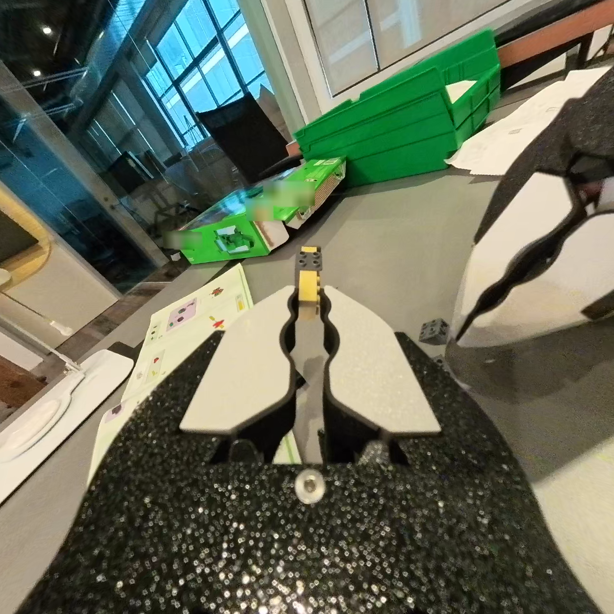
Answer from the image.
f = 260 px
What's the depth to the yellow build seen at x=309, y=285? I need it in m. Answer in a sentence. Along the camera's viewing axis, the yellow build seen at x=309, y=285 is 0.14 metres out.
From the camera, how far is pixel x=465, y=20? I need it in m. Answer in a sentence. The z-distance from the camera to pixel x=465, y=20 is 2.65 metres.
What's the depth to pixel x=497, y=24? I need it in m. Answer in a sentence. In camera coordinates, pixel x=497, y=24 has a depth of 2.51 metres.
How far from the camera would you say pixel x=159, y=200 is? I need it in m. Answer in a sentence. The distance between the lens and pixel x=159, y=200 is 3.69 metres.
